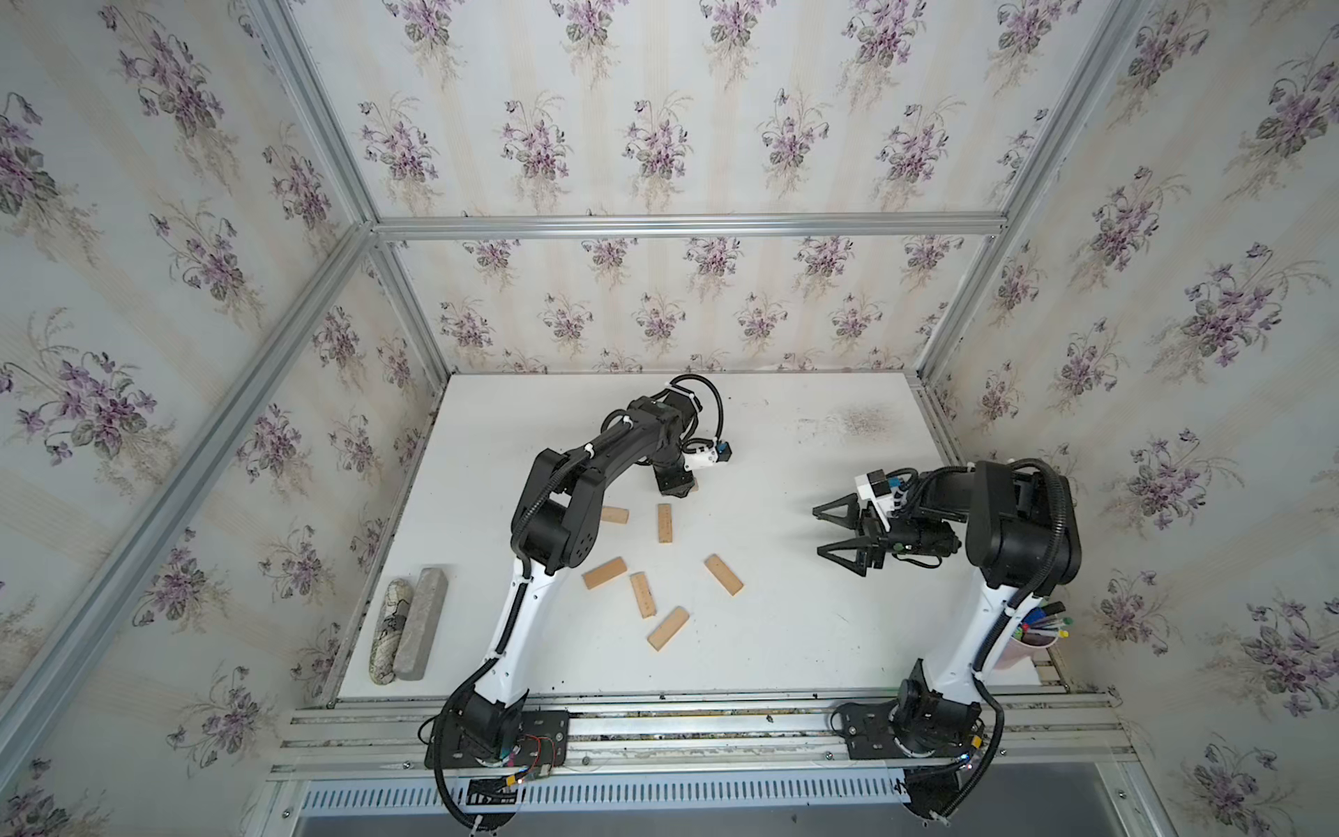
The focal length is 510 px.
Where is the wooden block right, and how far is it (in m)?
(722, 571), 0.913 m
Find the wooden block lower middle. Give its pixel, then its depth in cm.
(645, 600), 87.3 cm
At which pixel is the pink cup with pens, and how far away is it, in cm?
(1039, 628), 76.6 cm
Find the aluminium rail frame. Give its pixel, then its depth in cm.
(1074, 736), 75.2 cm
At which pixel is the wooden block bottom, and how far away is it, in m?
(660, 636), 0.837 m
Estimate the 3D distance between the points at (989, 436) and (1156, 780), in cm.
59.2
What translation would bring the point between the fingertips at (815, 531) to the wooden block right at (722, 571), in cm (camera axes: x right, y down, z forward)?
-14.8, 8.7, 6.8
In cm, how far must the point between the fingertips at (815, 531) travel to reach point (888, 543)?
11.3
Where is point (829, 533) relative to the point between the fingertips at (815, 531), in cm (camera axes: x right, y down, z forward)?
6.1, 3.0, 12.2
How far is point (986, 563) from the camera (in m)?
0.554
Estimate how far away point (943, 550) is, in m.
0.792
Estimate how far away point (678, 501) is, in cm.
99.6
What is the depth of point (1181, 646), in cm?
68.5
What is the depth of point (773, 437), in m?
1.117
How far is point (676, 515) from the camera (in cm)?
98.9
